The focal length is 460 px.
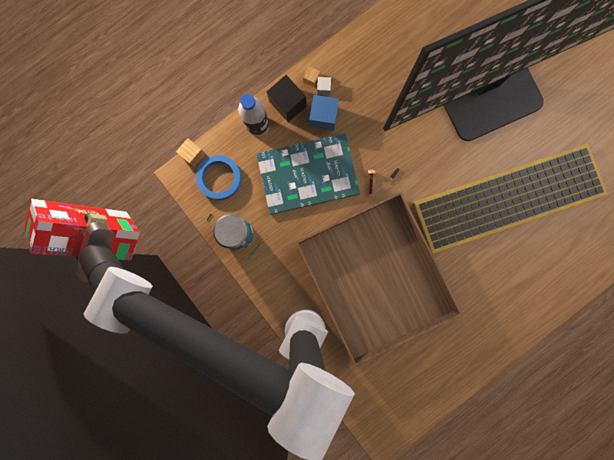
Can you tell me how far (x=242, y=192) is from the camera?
1.10 m

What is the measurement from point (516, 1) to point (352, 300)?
831mm

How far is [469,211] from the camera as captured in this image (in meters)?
1.06

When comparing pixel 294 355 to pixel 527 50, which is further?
pixel 527 50

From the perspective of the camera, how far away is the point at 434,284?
1.07m

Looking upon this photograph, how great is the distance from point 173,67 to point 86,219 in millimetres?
1293

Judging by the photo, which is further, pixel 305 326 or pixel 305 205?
pixel 305 205

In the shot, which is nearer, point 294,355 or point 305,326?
point 294,355

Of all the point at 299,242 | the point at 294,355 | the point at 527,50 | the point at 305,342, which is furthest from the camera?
the point at 299,242

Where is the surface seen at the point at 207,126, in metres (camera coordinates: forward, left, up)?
(1.905, 0.415, 0.431)

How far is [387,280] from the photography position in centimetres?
107.0

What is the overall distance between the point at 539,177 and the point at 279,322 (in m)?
0.69

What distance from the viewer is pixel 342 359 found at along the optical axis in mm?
1062

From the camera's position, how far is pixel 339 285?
107.2 cm

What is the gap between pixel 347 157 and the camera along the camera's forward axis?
1.08 meters

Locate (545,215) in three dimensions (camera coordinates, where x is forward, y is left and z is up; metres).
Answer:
(1.064, -0.555, 0.033)

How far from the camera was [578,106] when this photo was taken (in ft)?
3.59

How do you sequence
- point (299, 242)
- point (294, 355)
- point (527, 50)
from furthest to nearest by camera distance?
point (299, 242), point (527, 50), point (294, 355)

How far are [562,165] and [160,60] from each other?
1599mm

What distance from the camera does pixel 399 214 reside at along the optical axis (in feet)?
3.55

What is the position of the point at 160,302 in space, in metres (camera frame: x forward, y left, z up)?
(0.654, 0.210, -0.104)

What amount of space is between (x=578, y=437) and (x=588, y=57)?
145.6 cm

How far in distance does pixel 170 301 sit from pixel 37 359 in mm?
811
